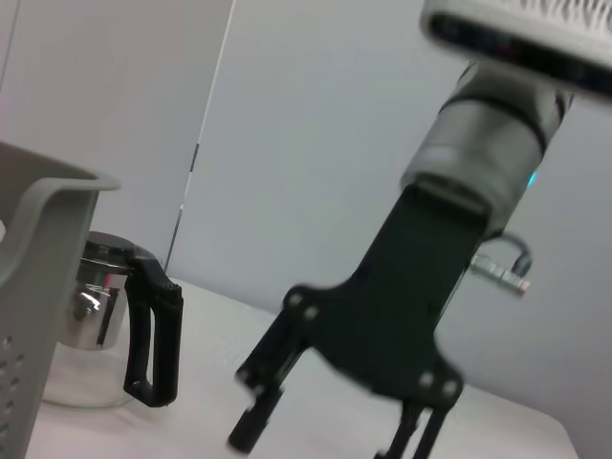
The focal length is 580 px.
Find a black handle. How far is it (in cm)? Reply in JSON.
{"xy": [151, 292], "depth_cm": 43.1}
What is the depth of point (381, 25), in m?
0.81
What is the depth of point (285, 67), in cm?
83.3
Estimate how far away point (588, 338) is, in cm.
79.2
